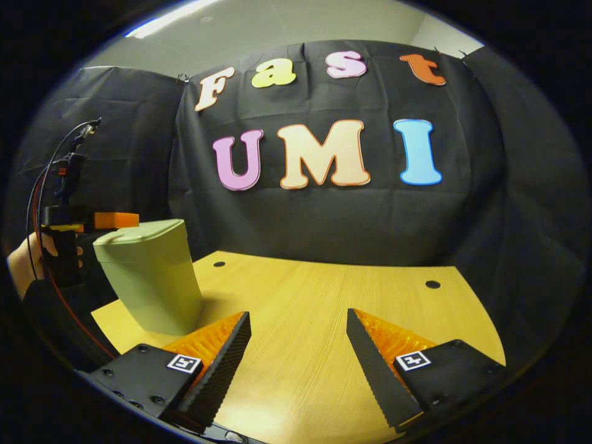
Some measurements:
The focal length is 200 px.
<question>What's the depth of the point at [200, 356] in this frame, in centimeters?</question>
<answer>7.4cm.</answer>
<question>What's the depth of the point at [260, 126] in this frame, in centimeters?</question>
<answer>79.5cm.</answer>
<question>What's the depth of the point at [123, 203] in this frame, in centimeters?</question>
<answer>80.8cm.</answer>
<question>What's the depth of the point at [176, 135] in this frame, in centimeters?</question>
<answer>101.9cm.</answer>
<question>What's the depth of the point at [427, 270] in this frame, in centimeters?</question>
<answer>62.9cm.</answer>
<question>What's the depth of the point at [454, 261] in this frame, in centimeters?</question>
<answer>61.8cm.</answer>
